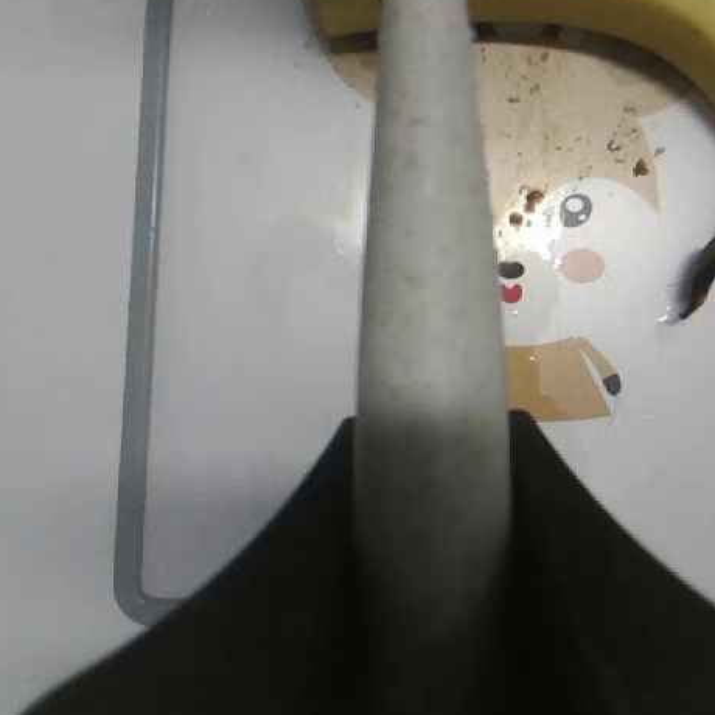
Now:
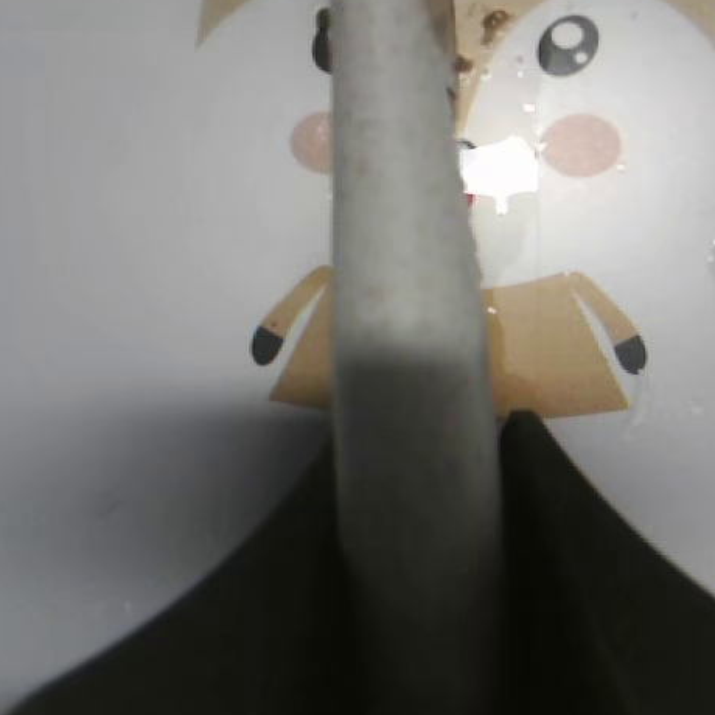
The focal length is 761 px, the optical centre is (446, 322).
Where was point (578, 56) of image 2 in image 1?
[581, 216]
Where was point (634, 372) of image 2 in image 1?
[614, 394]
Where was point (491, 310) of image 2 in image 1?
[532, 358]
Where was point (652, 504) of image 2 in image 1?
[625, 472]
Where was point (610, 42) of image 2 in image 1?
[598, 209]
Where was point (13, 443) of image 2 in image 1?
[248, 435]
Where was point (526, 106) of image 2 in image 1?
[551, 243]
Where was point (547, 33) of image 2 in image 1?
[563, 203]
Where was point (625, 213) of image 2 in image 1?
[608, 304]
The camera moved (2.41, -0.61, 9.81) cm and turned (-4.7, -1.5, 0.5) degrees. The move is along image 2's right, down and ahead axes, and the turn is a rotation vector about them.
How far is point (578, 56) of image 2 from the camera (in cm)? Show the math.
In image 1: (581, 216)
Lens distortion: small
Without the rotation = (581, 216) rotated by (4.7, 1.5, -0.5) degrees = (603, 149)
Shift in y = 149 - 56 = 93 px
Pixels from centre = 149 - 322 = -173 px
Depth = (focal length * move down - pixels from centre * move ahead) / shift = (761 * (-0.61) - (-173) * 9.81) / 93 = (-464.21 - (-1697.13)) / 93 = 1232.92 / 93 = 13.3 cm
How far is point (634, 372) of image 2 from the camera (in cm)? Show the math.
In image 1: (614, 394)
Lens distortion: small
Without the rotation = (614, 394) rotated by (4.7, 1.5, -0.5) degrees = (635, 330)
Shift in y = 330 - 372 = -42 px
Pixels from centre = 330 - 322 = 8 px
Depth = (focal length * move down - pixels from centre * move ahead) / shift = (761 * (-0.61) - 8 * 9.81) / (-42) = (-464.21 - 78.48) / (-42) = -542.69 / (-42) = 12.9 cm
